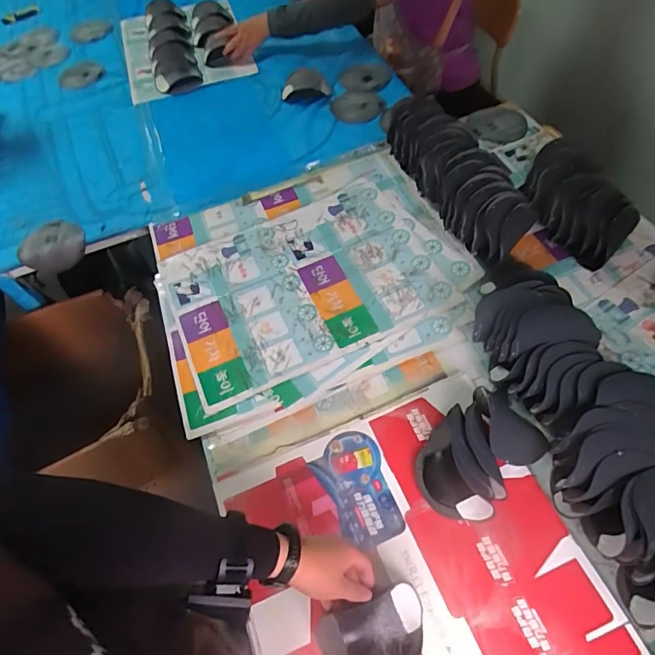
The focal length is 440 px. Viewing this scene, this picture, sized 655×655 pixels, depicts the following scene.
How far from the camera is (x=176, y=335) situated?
2.938 feet

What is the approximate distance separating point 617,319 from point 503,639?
23.68 inches

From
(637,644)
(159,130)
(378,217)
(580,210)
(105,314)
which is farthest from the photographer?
(159,130)

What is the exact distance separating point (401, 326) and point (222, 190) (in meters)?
0.607

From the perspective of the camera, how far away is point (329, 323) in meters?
0.883

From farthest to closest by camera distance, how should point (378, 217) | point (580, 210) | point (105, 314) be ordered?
point (105, 314) > point (378, 217) > point (580, 210)

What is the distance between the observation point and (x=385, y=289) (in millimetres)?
907

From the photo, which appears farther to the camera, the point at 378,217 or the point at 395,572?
the point at 378,217

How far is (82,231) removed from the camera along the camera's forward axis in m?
1.120

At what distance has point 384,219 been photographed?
1.006m

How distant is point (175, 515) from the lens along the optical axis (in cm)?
46.3

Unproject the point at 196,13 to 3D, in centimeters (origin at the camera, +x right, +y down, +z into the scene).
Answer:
(-49.9, -119.8, 169.1)

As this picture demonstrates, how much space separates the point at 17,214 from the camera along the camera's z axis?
1.214 m

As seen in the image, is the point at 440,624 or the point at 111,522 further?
the point at 440,624

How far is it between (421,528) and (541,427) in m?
0.267

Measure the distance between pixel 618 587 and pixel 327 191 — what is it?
3.084 ft

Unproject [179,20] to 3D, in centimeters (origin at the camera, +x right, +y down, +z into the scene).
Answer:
(-54.5, -113.1, 163.8)

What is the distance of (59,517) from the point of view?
1.397ft

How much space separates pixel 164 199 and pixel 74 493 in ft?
2.908

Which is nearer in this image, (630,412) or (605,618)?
(605,618)

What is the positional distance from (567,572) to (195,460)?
0.727 metres

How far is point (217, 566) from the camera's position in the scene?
1.516 ft

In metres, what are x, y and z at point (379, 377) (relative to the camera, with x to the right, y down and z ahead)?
(0.096, 0.093, 0.817)
